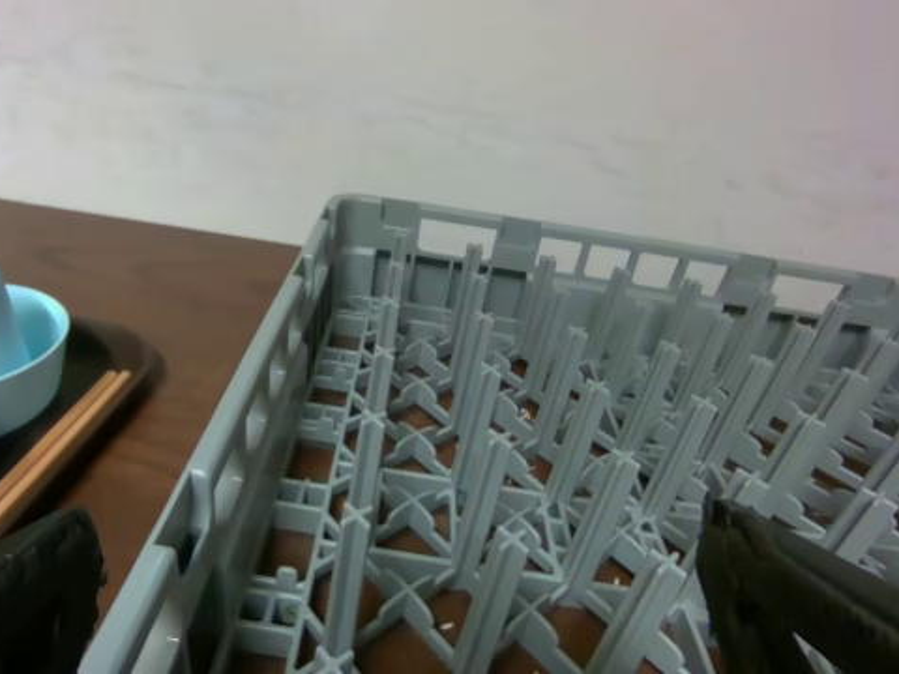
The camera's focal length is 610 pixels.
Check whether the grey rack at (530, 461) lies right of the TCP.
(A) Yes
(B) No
A
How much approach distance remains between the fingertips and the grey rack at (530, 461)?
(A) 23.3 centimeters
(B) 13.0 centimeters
A
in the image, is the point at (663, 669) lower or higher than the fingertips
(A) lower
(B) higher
A
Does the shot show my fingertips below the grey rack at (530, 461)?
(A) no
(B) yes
B
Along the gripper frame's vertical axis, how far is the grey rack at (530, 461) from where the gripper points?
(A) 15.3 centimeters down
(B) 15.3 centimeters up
A
